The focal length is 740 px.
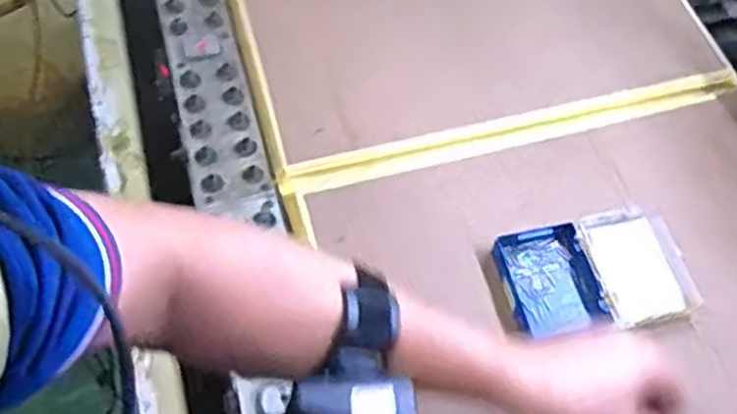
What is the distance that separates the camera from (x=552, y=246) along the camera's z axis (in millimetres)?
705

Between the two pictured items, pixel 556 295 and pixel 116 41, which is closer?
pixel 556 295

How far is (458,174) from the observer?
74.3cm

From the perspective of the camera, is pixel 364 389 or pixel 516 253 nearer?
pixel 364 389

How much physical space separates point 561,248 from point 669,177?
0.165m

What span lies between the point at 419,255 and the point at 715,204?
0.320 metres

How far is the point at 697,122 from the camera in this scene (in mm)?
797

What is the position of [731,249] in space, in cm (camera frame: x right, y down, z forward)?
(36.6, 4.3, 74.6)

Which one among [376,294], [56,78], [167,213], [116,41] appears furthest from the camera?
[56,78]

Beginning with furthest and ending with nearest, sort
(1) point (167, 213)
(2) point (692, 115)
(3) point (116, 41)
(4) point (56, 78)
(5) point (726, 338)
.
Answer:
(4) point (56, 78) > (3) point (116, 41) > (2) point (692, 115) > (5) point (726, 338) > (1) point (167, 213)

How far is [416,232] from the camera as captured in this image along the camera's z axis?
717mm

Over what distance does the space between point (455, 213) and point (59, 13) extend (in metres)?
1.261

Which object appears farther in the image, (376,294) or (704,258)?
(704,258)

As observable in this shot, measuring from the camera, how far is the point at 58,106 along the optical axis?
1.639 metres

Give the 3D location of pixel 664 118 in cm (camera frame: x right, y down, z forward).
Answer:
(31.9, -9.6, 79.9)

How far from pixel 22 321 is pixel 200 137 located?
0.517m

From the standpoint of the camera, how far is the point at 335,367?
1.351 feet

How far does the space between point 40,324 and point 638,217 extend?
22.98 inches

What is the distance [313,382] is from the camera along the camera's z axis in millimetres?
407

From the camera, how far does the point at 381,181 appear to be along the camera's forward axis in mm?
744

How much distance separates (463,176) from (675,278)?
219 mm

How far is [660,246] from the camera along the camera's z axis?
0.700m

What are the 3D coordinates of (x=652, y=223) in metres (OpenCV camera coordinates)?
(0.277, 0.016, 0.722)
